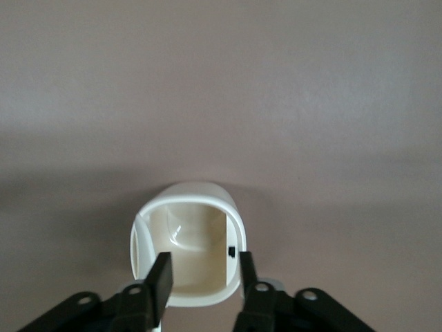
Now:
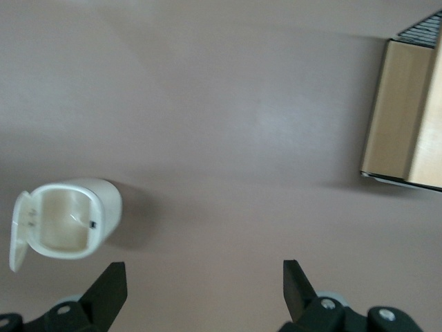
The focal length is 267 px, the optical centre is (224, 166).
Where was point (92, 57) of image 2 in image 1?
[176, 10]
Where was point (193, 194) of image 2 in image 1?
[331, 189]
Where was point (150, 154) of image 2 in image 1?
[269, 140]
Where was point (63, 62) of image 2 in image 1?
[137, 22]
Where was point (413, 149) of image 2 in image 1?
out of view
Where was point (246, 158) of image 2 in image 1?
[401, 130]
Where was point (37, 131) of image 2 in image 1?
[110, 125]
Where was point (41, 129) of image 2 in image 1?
[114, 122]
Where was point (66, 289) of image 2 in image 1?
[168, 331]
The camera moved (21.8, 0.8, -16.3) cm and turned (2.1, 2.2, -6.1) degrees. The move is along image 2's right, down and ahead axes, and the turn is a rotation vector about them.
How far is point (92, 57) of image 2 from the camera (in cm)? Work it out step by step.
Same point in image 1: (176, 10)
Lens distortion: small
Without the rotation = (176, 10) rotated by (-2.1, -2.2, 6.1) degrees = (183, 17)
Disparity in x = 183 − 92 = 91 px
Pixels from centre = 183 − 224 = -41 px
Depth = (focal length × move right − pixels from centre × move ahead) ÷ disparity = (267 × 21.8 − (-41) × (-16.3)) ÷ 91 = (5820.6 − 668.3) ÷ 91 = 5152.3 ÷ 91 = 56.6 cm
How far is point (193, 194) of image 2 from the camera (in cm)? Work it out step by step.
Same point in image 1: (331, 189)
Lens distortion: small
Without the rotation = (331, 189) rotated by (-2.1, -2.2, 6.1) degrees = (316, 209)
Disparity in x = 316 − 193 = 123 px
Pixels from centre = 316 − 224 = 92 px
Depth = (focal length × move right − pixels from centre × move ahead) ÷ disparity = (267 × 21.8 − 92 × (-16.3)) ÷ 123 = (5820.6 − (-1499.6)) ÷ 123 = 7320.2 ÷ 123 = 59.5 cm
